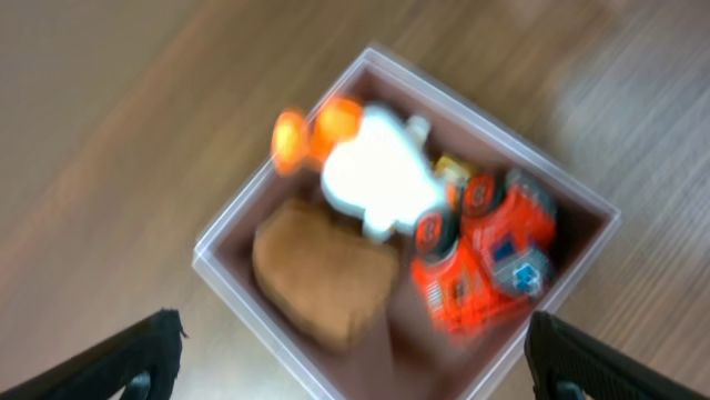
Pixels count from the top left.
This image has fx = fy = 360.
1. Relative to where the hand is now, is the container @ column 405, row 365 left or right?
right
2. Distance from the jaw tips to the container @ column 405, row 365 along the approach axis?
0.131 meters
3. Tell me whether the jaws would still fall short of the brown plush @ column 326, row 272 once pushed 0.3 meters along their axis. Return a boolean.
false
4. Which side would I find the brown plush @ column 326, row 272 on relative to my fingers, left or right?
left
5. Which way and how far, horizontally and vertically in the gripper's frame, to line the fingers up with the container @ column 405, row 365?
right: 0.040 meters and down: 0.173 meters
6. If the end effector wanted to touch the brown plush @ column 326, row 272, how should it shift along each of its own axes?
left: 0.019 meters, down: 0.077 meters and forward: 0.125 meters
